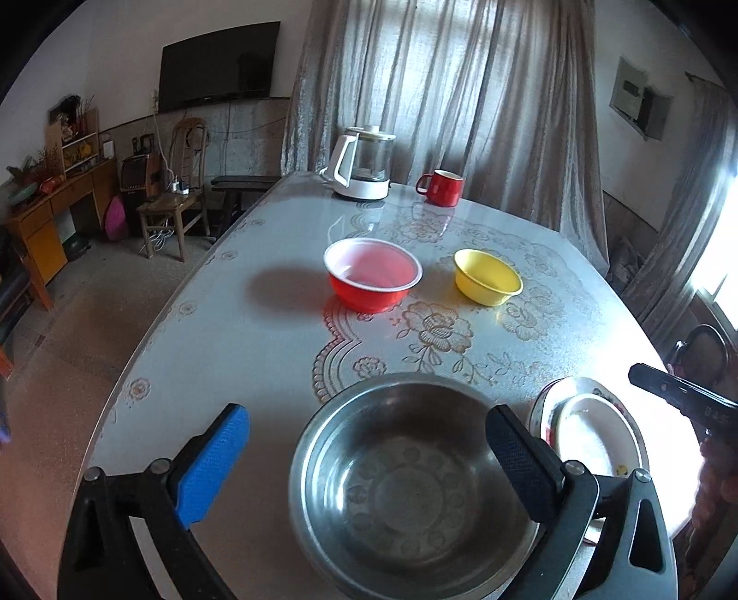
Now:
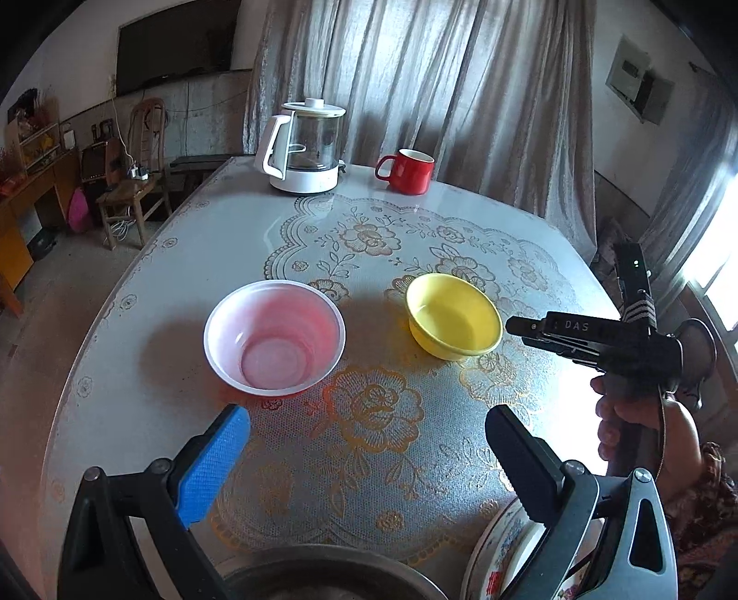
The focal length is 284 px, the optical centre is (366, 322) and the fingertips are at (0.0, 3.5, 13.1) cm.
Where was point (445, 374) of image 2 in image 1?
[485, 314]
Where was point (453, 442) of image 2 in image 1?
[496, 353]
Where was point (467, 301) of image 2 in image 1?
[497, 267]
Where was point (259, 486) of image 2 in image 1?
[359, 365]
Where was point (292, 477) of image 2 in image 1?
[384, 360]
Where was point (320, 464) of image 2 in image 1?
[405, 354]
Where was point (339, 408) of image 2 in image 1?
[415, 324]
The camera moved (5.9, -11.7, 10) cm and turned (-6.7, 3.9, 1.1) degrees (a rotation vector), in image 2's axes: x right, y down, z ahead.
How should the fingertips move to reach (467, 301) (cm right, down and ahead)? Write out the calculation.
Same point in image 1: (497, 267)
Lens distortion: small
With the camera's turn undone = (497, 267) rotated by (6.7, -3.9, -1.1) degrees = (476, 231)
Parallax in y = 231 - 301 = -70 px
Pixels from centre = 231 - 322 = -91 px
Depth = (focal length × move down - pixels from centre × move ahead) / parallax = (284 × (-11.7) - (-91) × 10) / (-70) = (-3322.8 - (-910)) / (-70) = -2412.8 / (-70) = 34.5 cm
Right of the camera ≈ 12.8 cm
Down from the camera ≈ -2.7 cm
Offset = (right, down, depth) - fingertips = (12.8, -2.7, 34.5) - (0.0, 3.5, 13.1) = (12.8, -6.2, 21.4) cm
Between the fingers? no
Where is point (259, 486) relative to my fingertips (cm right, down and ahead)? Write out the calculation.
Same point in image 1: (359, 365)
Lens distortion: too large to triangulate
Depth by eye ≈ 18.5 cm
Right of the camera ≈ -8.5 cm
Down from the camera ≈ 13.0 cm
Offset = (right, down, depth) - fingertips = (-8.5, 13.0, 18.5) - (0.0, 3.5, 13.1) = (-8.5, 9.5, 5.4) cm
Between the fingers? no
